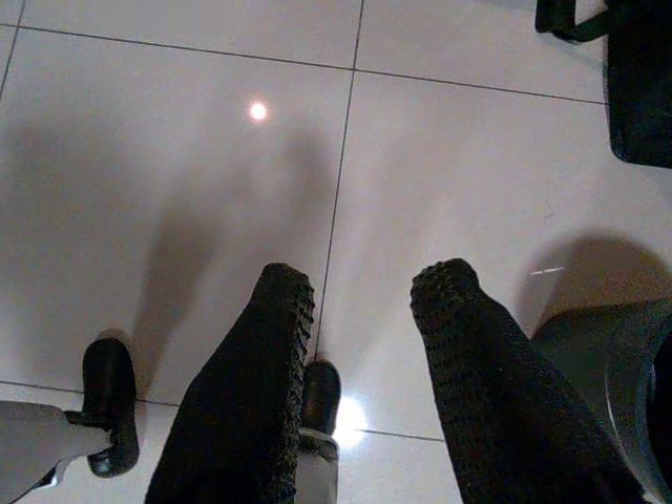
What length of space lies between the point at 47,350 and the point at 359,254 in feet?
1.55

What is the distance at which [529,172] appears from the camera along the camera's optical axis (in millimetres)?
657

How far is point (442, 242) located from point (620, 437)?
31.6cm

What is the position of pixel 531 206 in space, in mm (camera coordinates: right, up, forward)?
(301, 63, 651)

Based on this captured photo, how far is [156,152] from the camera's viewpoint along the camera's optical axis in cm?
65.7

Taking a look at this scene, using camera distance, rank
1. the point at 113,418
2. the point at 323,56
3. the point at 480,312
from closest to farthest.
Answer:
the point at 480,312 → the point at 113,418 → the point at 323,56

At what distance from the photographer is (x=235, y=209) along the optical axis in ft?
2.12

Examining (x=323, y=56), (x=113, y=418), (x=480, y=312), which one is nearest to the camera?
(x=480, y=312)

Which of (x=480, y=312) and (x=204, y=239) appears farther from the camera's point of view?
(x=204, y=239)

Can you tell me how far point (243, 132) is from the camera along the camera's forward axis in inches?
26.05

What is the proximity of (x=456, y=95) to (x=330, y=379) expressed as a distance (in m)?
0.47

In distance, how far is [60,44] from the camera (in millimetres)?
681

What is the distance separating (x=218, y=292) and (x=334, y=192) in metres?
0.23

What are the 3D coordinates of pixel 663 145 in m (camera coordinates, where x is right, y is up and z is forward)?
(0.475, 0.147, 0.615)

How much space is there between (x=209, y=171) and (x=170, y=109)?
0.12 meters

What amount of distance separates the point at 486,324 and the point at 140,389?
25.27 inches

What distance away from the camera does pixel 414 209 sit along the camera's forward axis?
64.7 cm

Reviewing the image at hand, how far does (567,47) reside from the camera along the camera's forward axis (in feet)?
2.25

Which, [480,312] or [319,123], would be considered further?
[319,123]

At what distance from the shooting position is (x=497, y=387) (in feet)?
0.21

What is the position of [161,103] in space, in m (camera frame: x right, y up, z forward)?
(-0.273, 0.226, 0.669)

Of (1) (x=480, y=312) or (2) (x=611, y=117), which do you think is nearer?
(1) (x=480, y=312)

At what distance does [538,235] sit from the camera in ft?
2.12
